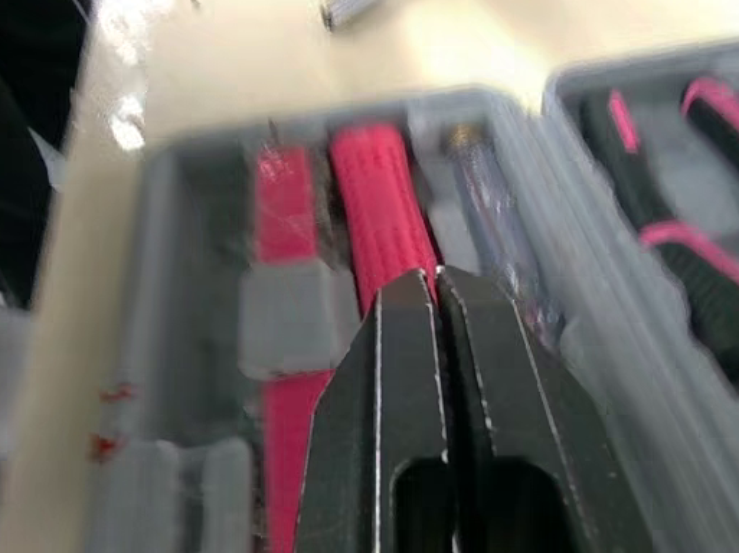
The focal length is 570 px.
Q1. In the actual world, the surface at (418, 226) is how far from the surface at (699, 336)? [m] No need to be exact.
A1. approx. 0.07 meters

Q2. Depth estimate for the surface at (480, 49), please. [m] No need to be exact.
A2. approx. 0.22 meters

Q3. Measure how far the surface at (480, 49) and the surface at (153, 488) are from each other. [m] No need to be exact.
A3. approx. 0.20 meters

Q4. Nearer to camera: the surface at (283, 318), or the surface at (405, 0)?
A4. the surface at (283, 318)

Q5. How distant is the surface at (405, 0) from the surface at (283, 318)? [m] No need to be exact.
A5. approx. 0.18 meters

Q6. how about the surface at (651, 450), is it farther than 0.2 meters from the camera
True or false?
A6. false

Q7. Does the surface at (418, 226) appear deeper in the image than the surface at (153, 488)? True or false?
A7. true

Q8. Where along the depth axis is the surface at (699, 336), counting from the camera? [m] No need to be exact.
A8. approx. 0.13 meters

